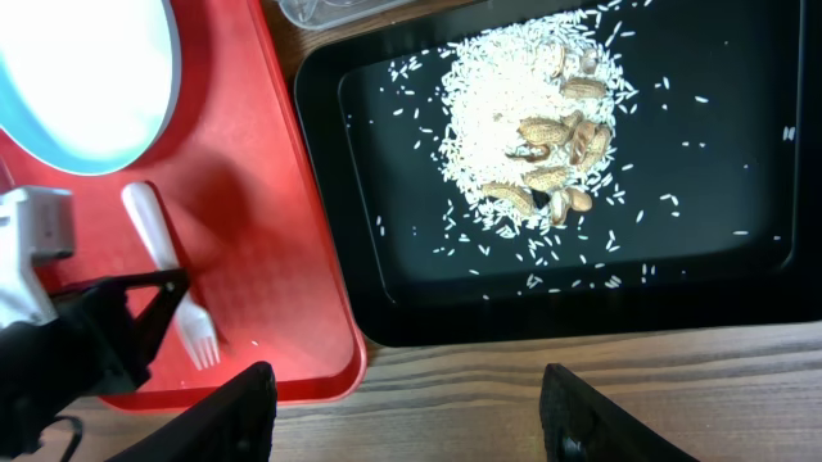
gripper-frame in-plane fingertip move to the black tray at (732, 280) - right: 19 cm and down: 6 cm
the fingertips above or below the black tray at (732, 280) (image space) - below
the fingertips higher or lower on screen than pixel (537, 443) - higher
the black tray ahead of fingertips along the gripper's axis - 14 cm
